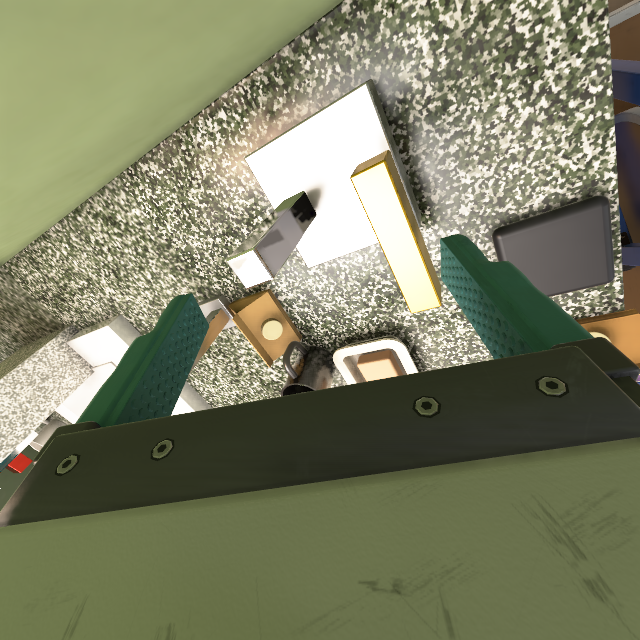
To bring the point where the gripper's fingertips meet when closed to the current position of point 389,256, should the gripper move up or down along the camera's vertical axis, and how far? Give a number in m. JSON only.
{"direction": "up", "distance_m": 0.040}

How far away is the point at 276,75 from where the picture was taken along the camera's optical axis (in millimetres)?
323

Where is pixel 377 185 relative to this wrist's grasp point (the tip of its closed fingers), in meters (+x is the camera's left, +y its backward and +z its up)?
(-0.046, -0.105, 0.088)

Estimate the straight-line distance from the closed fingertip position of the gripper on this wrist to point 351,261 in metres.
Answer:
0.286

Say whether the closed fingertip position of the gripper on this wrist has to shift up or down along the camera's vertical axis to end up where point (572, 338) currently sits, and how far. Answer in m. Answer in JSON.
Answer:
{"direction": "down", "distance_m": 0.020}

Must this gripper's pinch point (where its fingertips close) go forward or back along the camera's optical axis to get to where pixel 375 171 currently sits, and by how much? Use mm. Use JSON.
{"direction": "forward", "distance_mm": 99}

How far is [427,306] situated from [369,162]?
0.136 meters

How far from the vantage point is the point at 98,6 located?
0.376ft

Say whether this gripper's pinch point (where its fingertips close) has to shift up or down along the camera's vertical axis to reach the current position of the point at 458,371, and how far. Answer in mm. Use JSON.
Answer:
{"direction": "down", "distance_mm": 25}

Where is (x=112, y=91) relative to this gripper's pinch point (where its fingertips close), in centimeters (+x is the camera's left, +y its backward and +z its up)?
(11.3, -3.4, 11.1)

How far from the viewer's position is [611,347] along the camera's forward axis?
2.88 inches

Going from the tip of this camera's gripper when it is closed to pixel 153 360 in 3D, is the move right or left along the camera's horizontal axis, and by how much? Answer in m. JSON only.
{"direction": "left", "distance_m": 0.056}

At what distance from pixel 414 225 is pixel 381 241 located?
3.1 cm

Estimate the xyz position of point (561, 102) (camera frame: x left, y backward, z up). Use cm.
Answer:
(-20.5, -28.3, 18.5)

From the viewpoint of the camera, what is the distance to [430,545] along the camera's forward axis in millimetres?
41

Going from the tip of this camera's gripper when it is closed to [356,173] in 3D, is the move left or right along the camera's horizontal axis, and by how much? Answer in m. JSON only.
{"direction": "right", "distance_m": 0.030}

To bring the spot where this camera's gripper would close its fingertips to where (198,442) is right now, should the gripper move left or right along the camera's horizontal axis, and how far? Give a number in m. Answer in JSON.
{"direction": "left", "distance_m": 0.021}

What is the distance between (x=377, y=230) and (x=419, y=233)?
0.144 feet

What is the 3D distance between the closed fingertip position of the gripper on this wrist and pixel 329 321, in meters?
0.350

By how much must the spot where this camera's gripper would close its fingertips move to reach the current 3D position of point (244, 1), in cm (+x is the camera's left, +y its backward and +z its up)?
(3.8, -2.4, 15.2)
